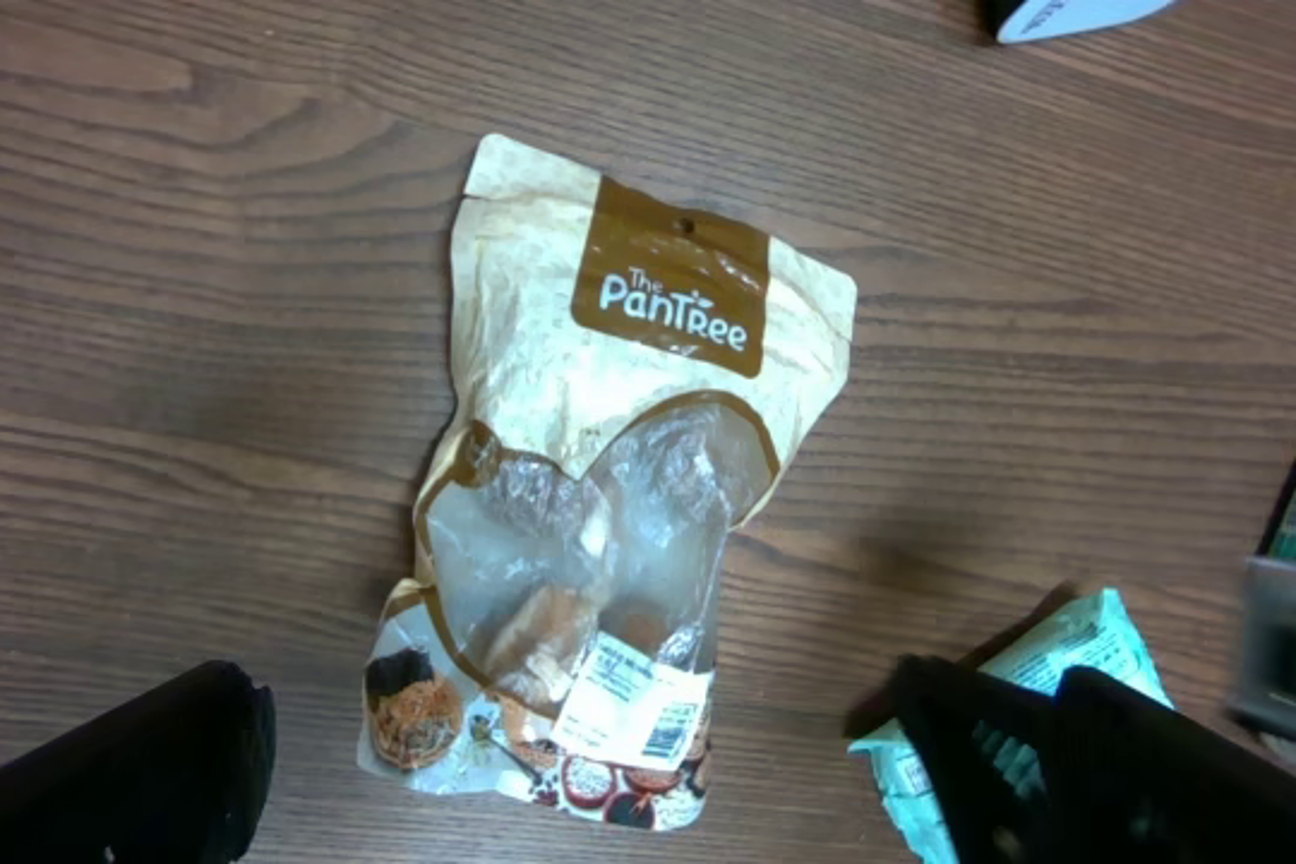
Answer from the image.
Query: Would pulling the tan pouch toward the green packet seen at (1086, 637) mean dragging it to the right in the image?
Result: yes
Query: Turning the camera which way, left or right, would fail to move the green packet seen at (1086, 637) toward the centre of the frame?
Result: left
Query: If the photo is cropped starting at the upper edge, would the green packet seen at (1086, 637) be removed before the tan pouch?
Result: no
